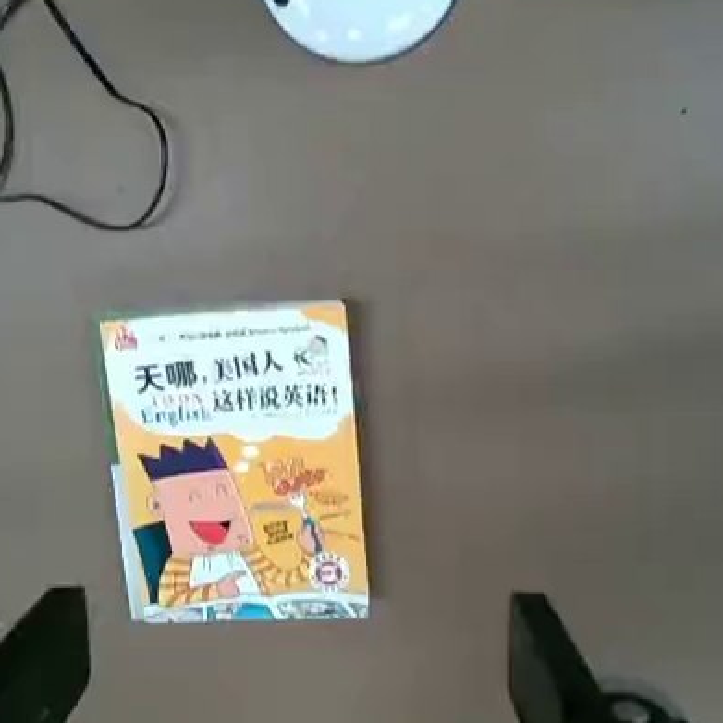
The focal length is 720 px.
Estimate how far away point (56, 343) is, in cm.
55.0
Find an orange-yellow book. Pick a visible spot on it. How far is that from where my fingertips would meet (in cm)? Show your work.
Where the fingertips would meet: pixel (302, 602), depth ≈ 15.6 cm
Orange-yellow book: pixel (235, 477), depth ≈ 53.2 cm
Ahead = object depth − fingertip depth = 53.2 − 15.6 = 37.6 cm
Right of the fingertips ≈ -6.9 cm
Down from the fingertips ≈ 3.0 cm
Distance = √(ahead² + right² + down²) = √(37.6² + (-6.9)² + 3.0²) = 38.3 cm
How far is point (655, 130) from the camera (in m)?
0.490
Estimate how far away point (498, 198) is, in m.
0.506
